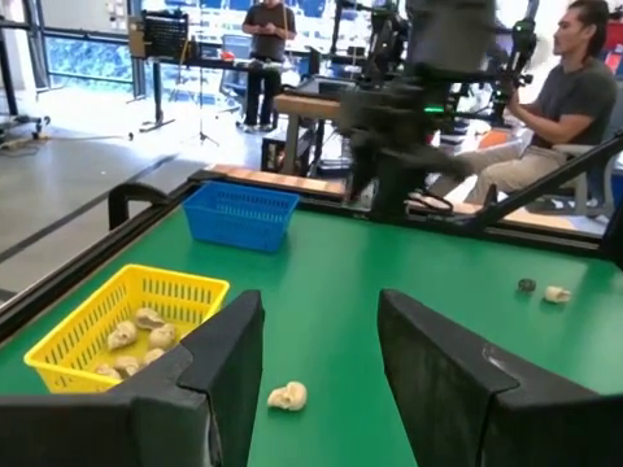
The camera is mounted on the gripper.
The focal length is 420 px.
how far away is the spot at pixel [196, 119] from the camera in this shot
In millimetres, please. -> 4101 mm
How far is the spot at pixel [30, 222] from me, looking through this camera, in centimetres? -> 220.7 cm
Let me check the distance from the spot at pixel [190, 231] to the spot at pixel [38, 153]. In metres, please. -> 3.324 m
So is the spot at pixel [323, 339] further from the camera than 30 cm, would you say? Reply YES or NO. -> YES
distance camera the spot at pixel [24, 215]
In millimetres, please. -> 2272 mm
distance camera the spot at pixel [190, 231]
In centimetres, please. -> 59.9 cm
